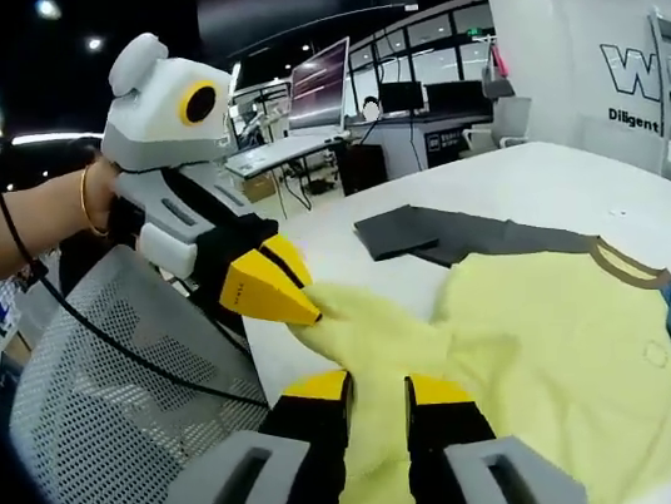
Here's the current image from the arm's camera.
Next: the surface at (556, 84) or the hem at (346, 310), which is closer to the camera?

the hem at (346, 310)

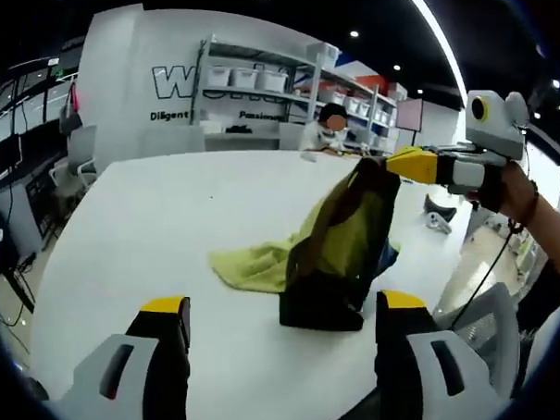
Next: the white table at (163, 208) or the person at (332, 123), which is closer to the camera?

the white table

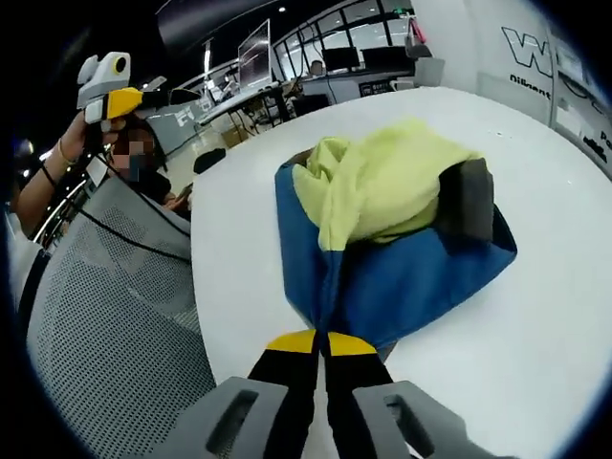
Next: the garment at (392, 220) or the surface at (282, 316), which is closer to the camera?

the garment at (392, 220)

